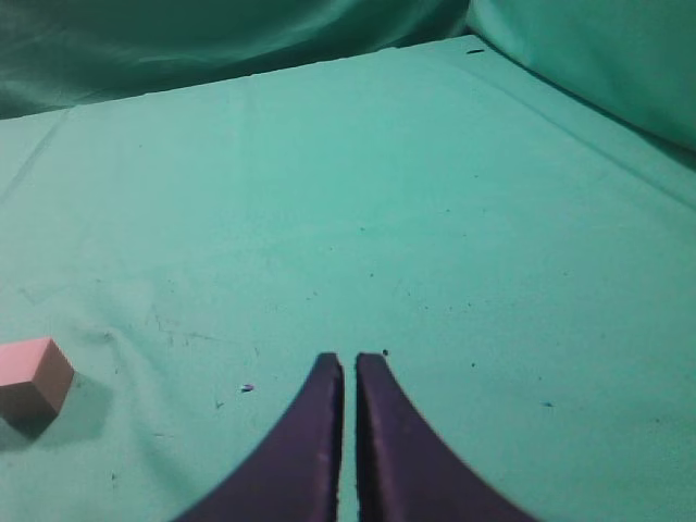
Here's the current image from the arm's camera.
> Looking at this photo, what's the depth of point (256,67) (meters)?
0.619
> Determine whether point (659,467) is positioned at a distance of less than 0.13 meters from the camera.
No.
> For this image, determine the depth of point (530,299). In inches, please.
11.6
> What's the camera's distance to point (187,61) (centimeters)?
60.8
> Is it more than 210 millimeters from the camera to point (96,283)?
Yes.
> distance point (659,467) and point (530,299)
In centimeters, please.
10.1
